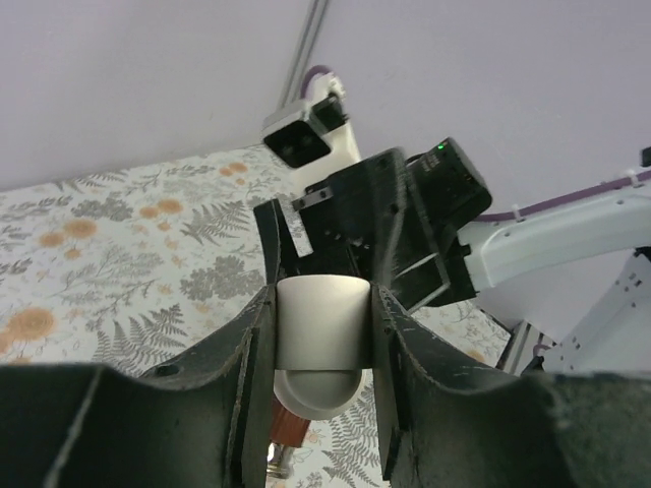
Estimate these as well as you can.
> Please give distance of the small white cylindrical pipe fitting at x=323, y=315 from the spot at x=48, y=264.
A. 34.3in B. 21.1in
B
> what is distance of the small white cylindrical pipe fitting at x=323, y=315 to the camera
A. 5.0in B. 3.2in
A
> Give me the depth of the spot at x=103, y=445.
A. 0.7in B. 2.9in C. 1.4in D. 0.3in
C
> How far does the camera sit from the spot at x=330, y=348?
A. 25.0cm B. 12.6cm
B
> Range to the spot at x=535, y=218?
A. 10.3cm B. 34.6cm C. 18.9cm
B
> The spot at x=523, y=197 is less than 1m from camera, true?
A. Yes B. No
A
